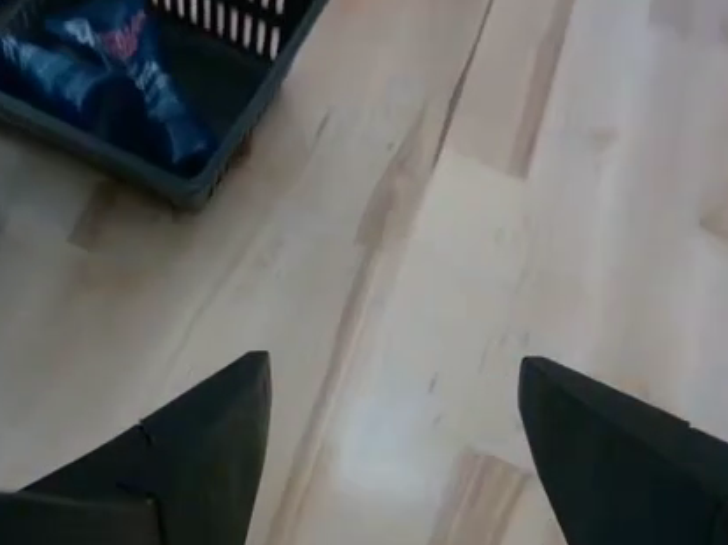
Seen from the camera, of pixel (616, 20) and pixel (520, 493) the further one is pixel (616, 20).
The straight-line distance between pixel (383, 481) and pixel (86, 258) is 15 cm.
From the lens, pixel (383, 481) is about 21 cm away.
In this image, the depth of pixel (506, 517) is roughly 22 cm.
